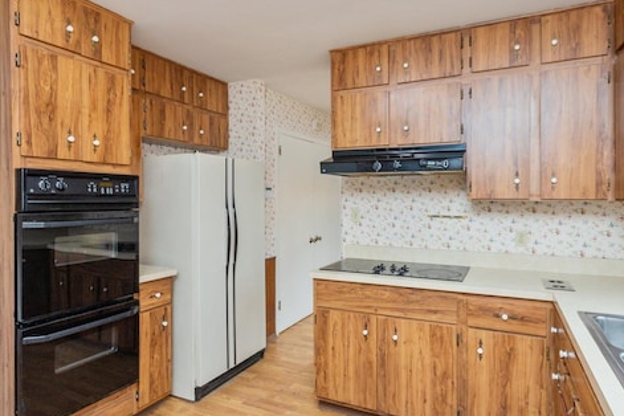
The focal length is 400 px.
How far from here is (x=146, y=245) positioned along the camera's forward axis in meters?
2.95

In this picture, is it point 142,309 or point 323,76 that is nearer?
point 142,309

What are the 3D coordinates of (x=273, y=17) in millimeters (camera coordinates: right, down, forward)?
(-225, -1133, 2390)

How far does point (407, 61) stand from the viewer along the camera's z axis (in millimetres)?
2618

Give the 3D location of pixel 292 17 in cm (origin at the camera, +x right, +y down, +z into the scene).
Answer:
(-11, -113, 238)

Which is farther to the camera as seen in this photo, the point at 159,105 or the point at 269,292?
the point at 269,292

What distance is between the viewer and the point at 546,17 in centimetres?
226

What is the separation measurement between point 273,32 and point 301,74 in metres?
0.88

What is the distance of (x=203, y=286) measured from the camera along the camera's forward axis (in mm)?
2808

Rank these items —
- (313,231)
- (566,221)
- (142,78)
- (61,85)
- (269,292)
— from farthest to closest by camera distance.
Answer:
(313,231)
(269,292)
(142,78)
(566,221)
(61,85)

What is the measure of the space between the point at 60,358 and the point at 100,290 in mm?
371

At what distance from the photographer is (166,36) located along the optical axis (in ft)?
8.86

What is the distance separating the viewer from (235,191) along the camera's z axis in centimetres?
310

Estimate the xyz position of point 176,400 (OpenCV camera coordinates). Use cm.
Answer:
(-94, 134, 277)

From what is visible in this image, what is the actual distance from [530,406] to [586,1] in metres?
2.20

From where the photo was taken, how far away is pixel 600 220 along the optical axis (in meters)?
2.36

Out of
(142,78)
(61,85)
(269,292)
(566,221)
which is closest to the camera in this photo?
(61,85)

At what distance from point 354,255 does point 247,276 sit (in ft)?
2.94

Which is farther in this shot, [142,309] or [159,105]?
[159,105]

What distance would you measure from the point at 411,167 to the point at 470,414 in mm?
1462

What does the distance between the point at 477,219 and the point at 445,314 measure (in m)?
0.83

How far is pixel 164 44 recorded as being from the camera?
2843 mm

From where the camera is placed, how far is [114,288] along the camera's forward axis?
91.0 inches
